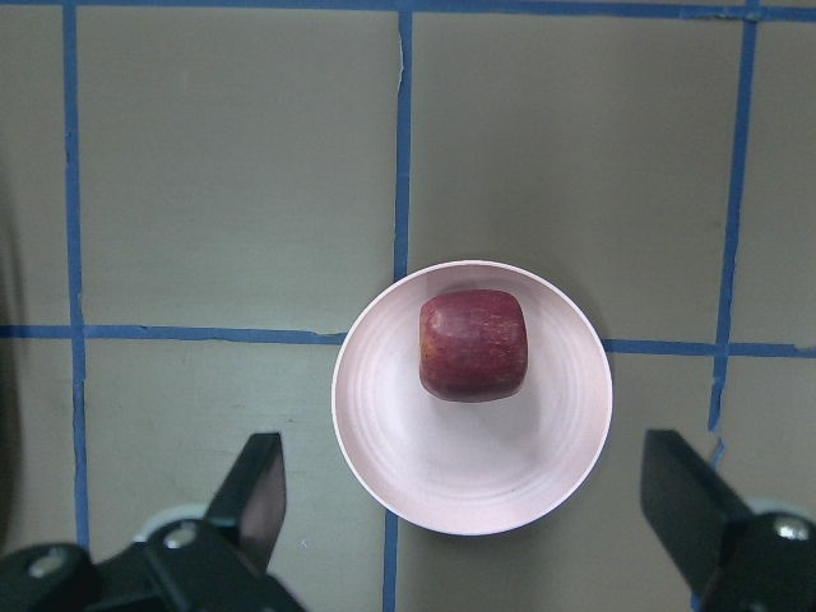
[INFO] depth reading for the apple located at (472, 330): 36.3 cm
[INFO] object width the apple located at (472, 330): 6.6 cm
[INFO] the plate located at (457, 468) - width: 19.6 cm
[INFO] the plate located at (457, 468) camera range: 44.7 cm
